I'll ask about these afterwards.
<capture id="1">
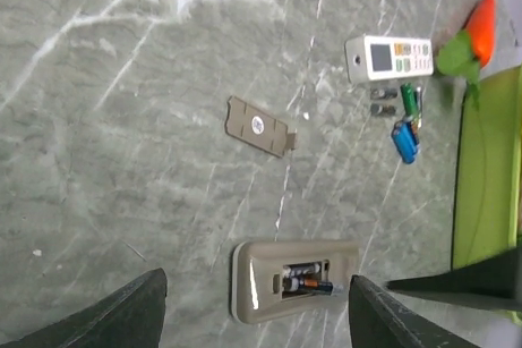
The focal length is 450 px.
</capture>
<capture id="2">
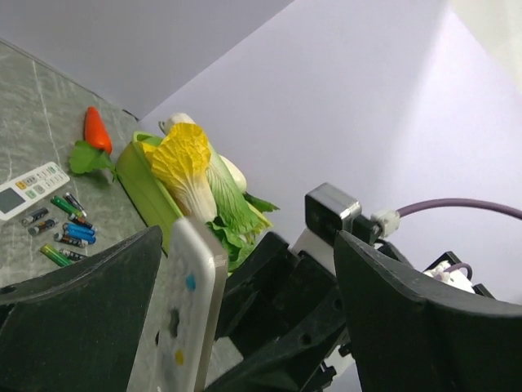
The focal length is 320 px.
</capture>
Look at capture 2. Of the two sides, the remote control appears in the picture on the left.
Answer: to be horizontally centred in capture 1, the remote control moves left.
